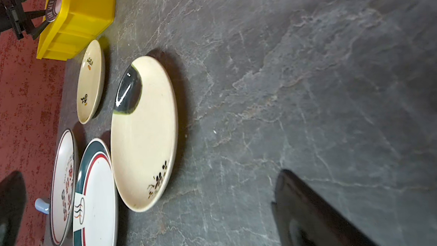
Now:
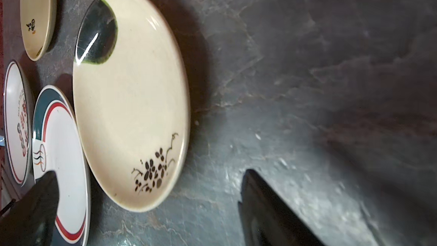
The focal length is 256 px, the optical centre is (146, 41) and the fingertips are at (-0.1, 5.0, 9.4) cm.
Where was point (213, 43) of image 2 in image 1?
[192, 82]
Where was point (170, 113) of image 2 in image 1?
[170, 134]
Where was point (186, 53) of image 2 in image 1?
[177, 91]
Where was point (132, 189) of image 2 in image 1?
[146, 198]
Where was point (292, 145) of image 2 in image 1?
[229, 130]
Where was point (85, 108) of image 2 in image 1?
[118, 149]
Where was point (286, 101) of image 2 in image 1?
[225, 105]
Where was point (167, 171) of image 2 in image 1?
[167, 171]
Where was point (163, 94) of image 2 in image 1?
[167, 122]
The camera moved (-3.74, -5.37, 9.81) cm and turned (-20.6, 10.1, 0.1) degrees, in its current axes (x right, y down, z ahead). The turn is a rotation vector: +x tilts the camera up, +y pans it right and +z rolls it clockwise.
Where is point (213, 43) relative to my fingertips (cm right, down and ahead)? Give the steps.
Same point in image 1: (192, 82)
Lens distortion: small
With the camera's turn undone = (192, 82) rotated by (20.6, -10.1, -0.1) degrees = (146, -11)
Disparity in x = 146 - 213 = -67 px
Pixels from centre = 146 - 146 = 0 px
Depth = (focal length * move right - pixels from centre * move ahead) / disparity = (256 * (-3.74) - 0 * 9.81) / (-67) = (-957.44 - 0) / (-67) = -957.44 / (-67) = 14.3 cm
Right of the camera = (x - centre x) * depth / focal length = (213 - 146) * 14.3 / 256 = 3.7 cm
Down from the camera = (y - centre y) * depth / focal length = (43 - 41) * 14.3 / 256 = 0.1 cm
Offset = (right, down, depth) - fingertips = (3.7, 0.1, 14.3) - (-0.1, 5.0, 9.4) = (3.8, -4.9, 4.9) cm
Is that point where the fingertips would close? no
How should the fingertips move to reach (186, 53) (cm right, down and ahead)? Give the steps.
Same point in image 1: (177, 91)
Lens distortion: small, but non-square pixels can throw off triangulation
Depth ≈ 16.1 cm
Right of the camera = (x - centre x) * depth / focal length = (186 - 146) * 16.1 / 256 = 2.5 cm
Down from the camera = (y - centre y) * depth / focal length = (53 - 41) * 16.1 / 256 = 0.8 cm
Offset = (right, down, depth) - fingertips = (2.5, 0.8, 16.1) - (-0.1, 5.0, 9.4) = (2.6, -4.2, 6.7) cm
Is that point where the fingertips would close? no
